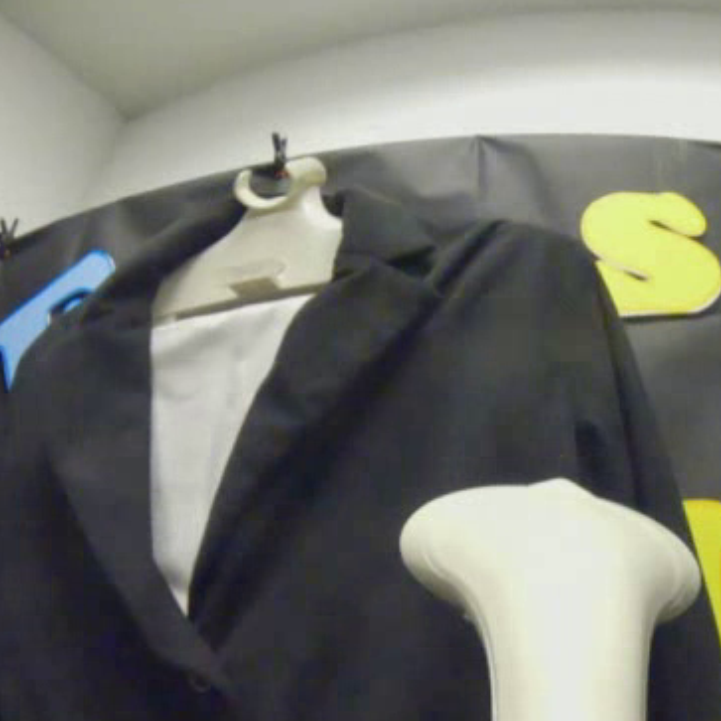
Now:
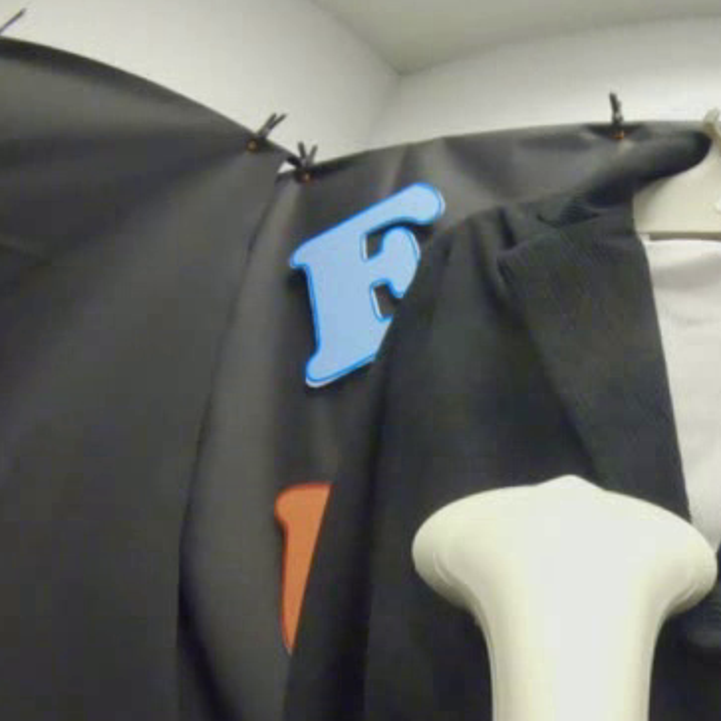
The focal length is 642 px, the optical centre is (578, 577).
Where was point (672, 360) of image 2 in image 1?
[159, 436]
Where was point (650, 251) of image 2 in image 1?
[155, 335]
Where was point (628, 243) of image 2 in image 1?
[137, 332]
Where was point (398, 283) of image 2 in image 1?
hidden
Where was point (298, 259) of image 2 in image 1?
out of view
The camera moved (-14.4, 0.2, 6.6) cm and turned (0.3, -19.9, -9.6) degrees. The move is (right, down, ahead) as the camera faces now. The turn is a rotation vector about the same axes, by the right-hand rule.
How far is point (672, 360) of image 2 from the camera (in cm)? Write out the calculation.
Match in image 1: (159, 436)
Lens distortion: too large to triangulate
Estimated depth ≈ 28.1 cm
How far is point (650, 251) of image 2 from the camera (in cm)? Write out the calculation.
Match in image 1: (155, 335)
Lens distortion: too large to triangulate
Estimated depth ≈ 29.2 cm
